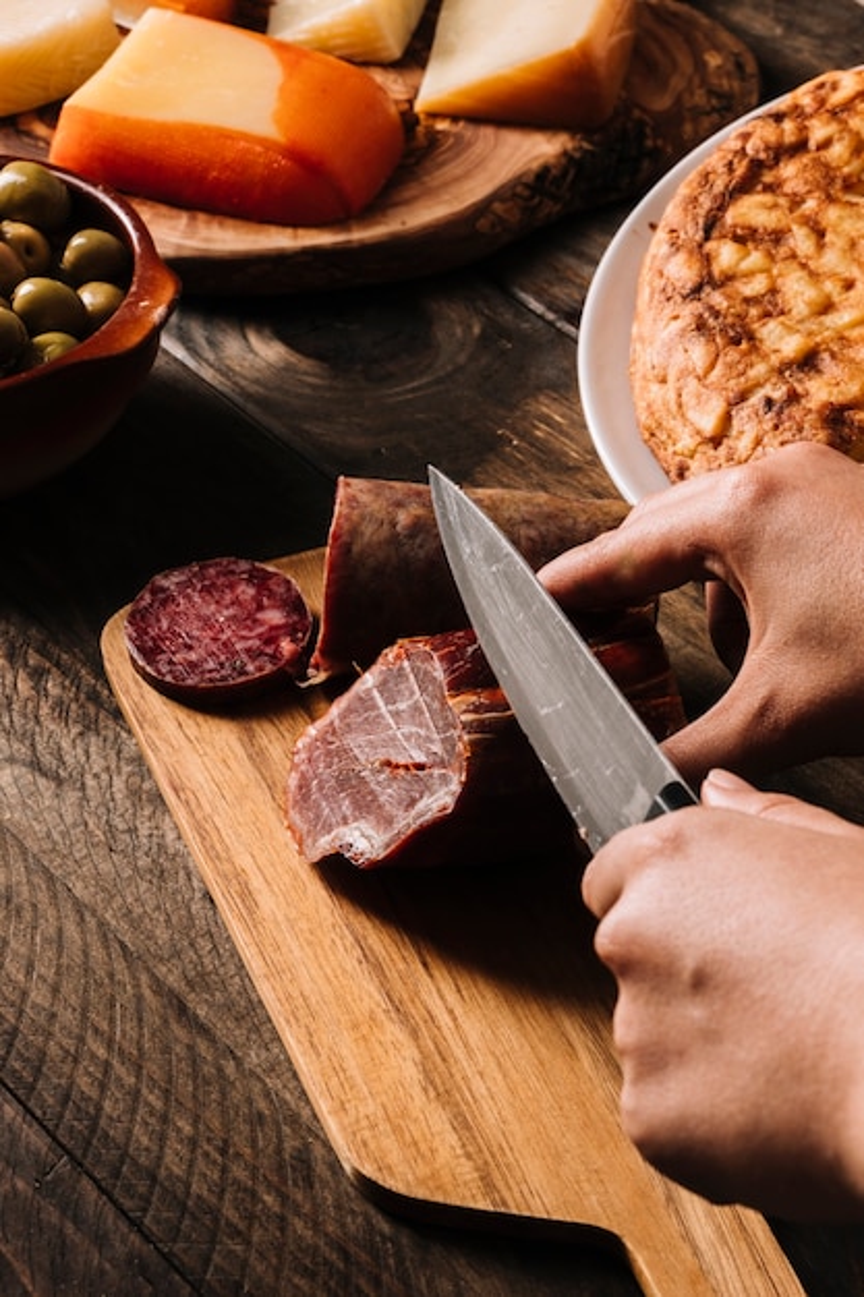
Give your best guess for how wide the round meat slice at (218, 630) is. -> 6.7 cm
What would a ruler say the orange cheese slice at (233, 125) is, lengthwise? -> 14.9 cm
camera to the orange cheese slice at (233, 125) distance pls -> 105.6 cm
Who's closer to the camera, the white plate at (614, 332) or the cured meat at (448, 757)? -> the cured meat
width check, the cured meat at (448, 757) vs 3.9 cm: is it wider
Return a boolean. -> true
